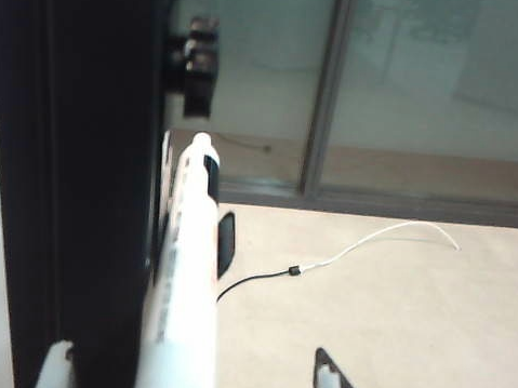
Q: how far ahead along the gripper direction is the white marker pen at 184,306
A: Around 1.3 cm forward.
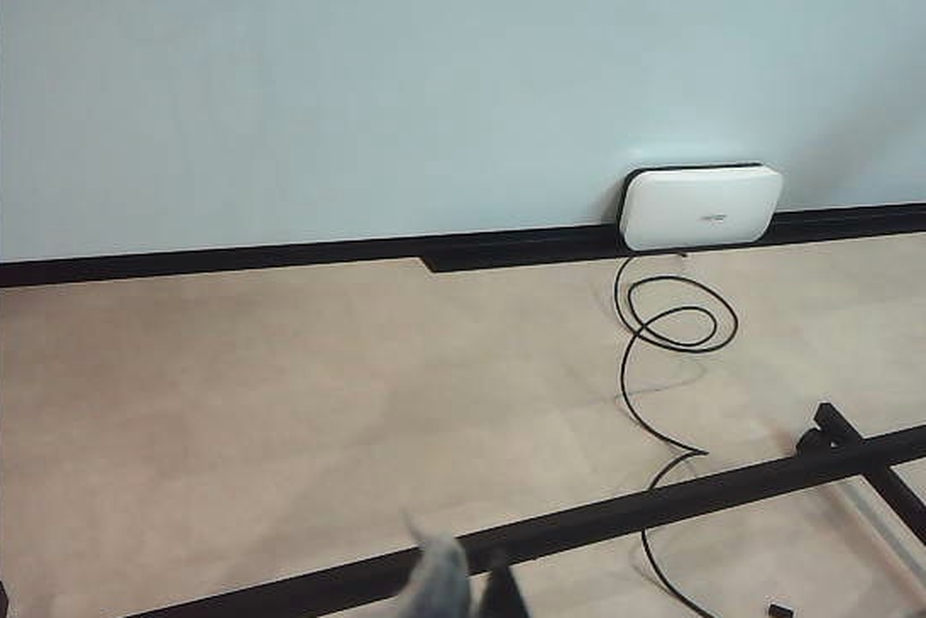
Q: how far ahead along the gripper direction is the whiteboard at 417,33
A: Around 40.0 cm forward.
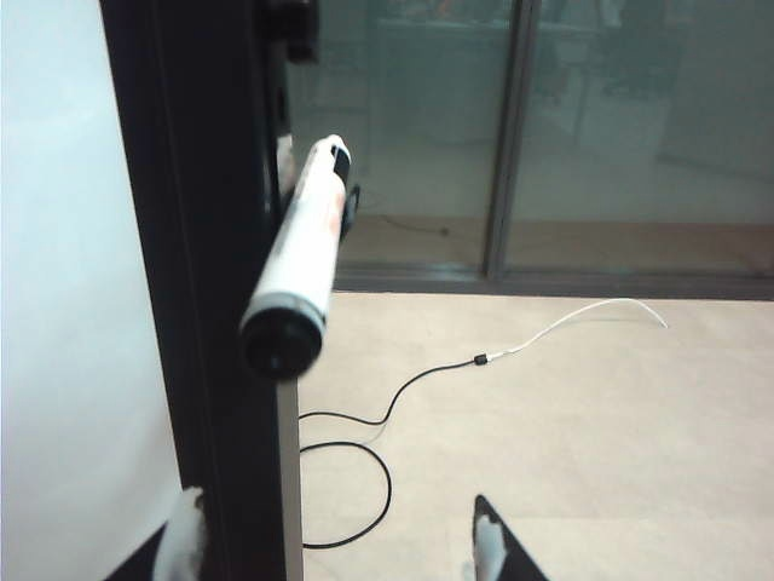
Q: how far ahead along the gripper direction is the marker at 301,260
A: Around 4.2 cm forward.
